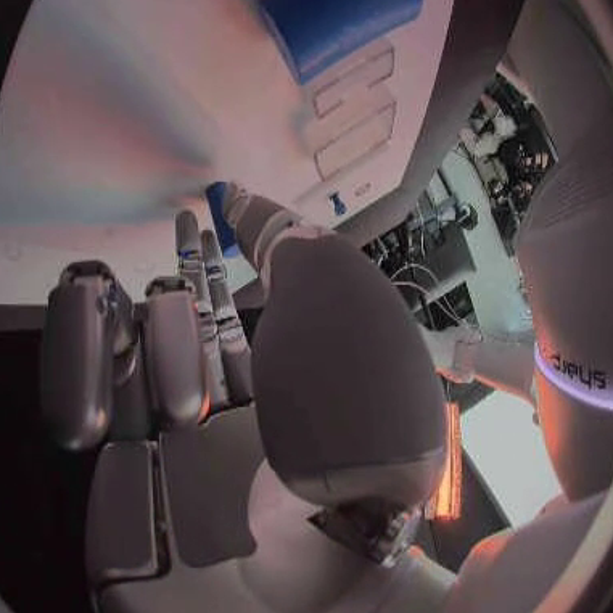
(1) Between point (147, 192) and point (139, 235), which is nearer the lens? Reply in plain English.
Solution: Going with point (147, 192).
(2) Which is further off, point (195, 145) or point (92, 145)? Reply in plain English.
Solution: Point (195, 145) is the more distant one.
(3) Point (370, 86) closer than point (422, 129)? (yes/no)
Solution: Yes.
(4) Estimate the real-world distance between point (422, 129) and point (370, 86). Reply in plain English.
Solution: Looks like 149 mm.
(5) Depth to point (213, 97), please. Reply in plain English.
Solution: About 75 mm.
(6) Based on this photo, what's the distance between point (139, 235) and point (92, 145)? Reply in plain English.
Solution: About 79 mm apart.
